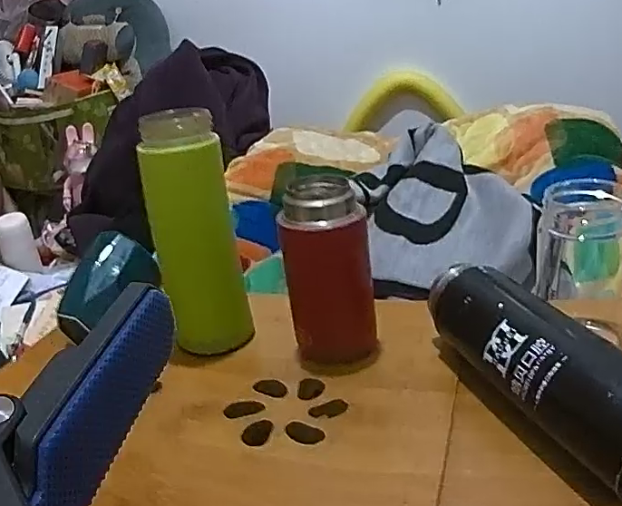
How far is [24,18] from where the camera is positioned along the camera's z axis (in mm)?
1874

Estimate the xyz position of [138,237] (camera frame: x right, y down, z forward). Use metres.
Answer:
(-0.296, -0.018, 0.934)

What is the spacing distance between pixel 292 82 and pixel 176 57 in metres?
0.827

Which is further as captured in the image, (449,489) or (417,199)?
(417,199)

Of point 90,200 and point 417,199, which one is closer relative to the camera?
point 417,199

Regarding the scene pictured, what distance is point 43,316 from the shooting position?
0.843 metres

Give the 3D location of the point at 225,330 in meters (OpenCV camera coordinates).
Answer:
(-0.065, 0.059, 0.419)

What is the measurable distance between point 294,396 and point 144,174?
181mm

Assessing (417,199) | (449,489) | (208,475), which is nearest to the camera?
(449,489)

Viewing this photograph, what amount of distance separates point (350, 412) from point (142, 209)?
896 millimetres

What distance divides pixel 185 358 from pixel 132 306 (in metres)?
0.329

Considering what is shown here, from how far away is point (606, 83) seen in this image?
62.23 inches

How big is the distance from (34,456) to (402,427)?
0.904ft

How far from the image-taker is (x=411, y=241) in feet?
2.026

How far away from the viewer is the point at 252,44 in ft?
6.179

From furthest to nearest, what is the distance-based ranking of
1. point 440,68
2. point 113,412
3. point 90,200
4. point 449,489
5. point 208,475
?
point 440,68 → point 90,200 → point 208,475 → point 449,489 → point 113,412

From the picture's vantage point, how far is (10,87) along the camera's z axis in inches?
70.54

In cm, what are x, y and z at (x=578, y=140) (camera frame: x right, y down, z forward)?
(46.7, -18.7, 88.8)

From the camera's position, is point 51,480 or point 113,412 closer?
point 51,480

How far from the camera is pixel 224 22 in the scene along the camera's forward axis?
187.1 centimetres

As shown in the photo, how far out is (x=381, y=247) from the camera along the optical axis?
0.610 m

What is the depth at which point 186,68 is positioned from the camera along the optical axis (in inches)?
43.86

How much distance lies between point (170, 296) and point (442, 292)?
198 mm
